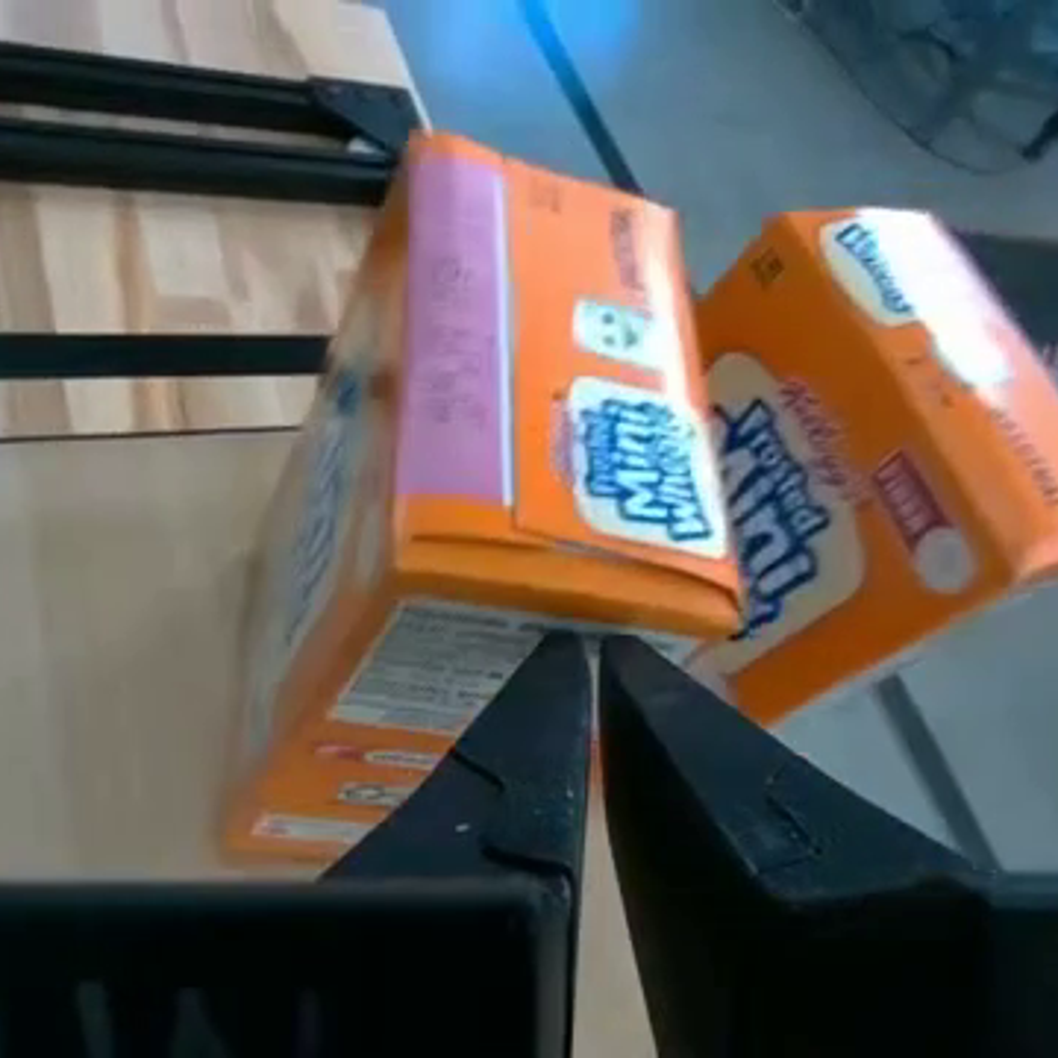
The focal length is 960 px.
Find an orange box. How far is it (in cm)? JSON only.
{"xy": [927, 486], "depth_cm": 14.4}
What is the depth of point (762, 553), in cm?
17.4
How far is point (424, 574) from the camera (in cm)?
9.8
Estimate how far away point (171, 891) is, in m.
0.04
